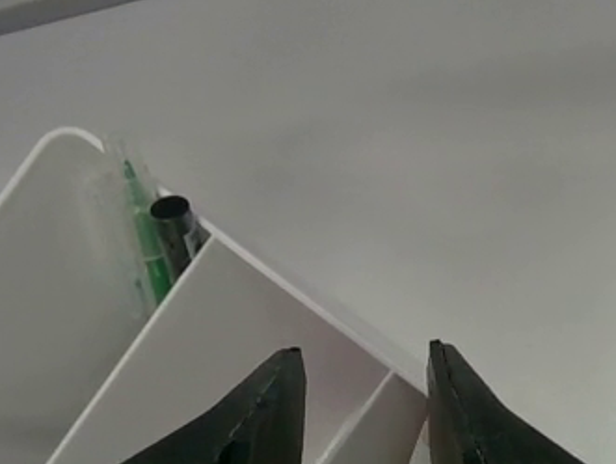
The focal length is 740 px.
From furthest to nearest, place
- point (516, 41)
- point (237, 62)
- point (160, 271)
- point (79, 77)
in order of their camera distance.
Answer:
1. point (79, 77)
2. point (237, 62)
3. point (516, 41)
4. point (160, 271)

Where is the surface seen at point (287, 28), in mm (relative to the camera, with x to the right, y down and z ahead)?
(-9, -100, 372)

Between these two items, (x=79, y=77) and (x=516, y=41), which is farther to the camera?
(x=79, y=77)

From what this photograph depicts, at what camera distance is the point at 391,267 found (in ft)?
0.943

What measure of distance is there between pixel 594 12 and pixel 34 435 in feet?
0.828

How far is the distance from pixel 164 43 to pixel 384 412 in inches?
11.82

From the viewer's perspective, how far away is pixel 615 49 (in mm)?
275

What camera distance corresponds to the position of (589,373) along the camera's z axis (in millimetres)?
232

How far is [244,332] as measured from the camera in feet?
0.653

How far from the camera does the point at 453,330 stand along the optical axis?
0.264 metres

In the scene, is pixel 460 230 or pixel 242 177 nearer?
pixel 460 230

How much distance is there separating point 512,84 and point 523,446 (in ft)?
0.742

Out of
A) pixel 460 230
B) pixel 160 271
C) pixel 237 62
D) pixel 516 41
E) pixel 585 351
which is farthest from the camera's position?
pixel 237 62

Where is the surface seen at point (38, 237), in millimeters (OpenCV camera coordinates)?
(-72, 2, 206)

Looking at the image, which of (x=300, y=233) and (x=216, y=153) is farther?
(x=216, y=153)

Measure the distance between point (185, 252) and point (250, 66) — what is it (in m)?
0.209

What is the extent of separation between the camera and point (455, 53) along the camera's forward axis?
31.4cm

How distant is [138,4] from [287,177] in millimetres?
179

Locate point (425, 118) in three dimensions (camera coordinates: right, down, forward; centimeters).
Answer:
(4.9, -4.7, 30.8)

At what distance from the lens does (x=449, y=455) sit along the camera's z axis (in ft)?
0.327

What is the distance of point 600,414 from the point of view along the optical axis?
0.739ft

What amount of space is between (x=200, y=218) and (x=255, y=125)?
0.179m

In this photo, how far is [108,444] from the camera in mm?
189
